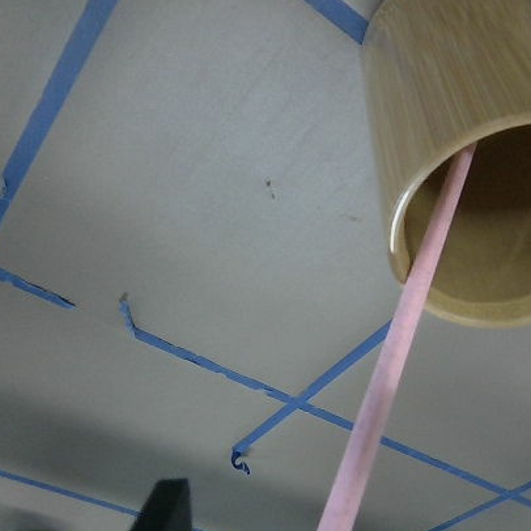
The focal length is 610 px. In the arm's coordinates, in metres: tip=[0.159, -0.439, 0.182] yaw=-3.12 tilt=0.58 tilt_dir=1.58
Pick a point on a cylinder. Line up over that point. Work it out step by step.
Cylinder: pixel (464, 66)
Spot straight below the gripper: (371, 488)
Offset right in the image ≈ 0.032 m
Offset up in the image ≈ 0.075 m
Image right, in the arm's axes = (cos(yaw), sin(yaw)) = (cos(-3.12), sin(-3.12)) = (-1.000, -0.022)
Image up, in the arm's axes = (-sin(yaw), cos(yaw)) = (0.022, -1.000)
Move = offset right * image right + offset up * image up = 0.032 * (-1.000, -0.022) + 0.075 * (0.022, -1.000) = (-0.030, -0.076) m
Goal = tip + move = (0.159, -0.439) + (-0.030, -0.076) = (0.129, -0.515) m
Length of the move = sqrt((-0.030)^2 + (-0.076)^2) = 0.082 m
Lined up before the move (within 0.02 m)? 0.082 >= 0.02, so no
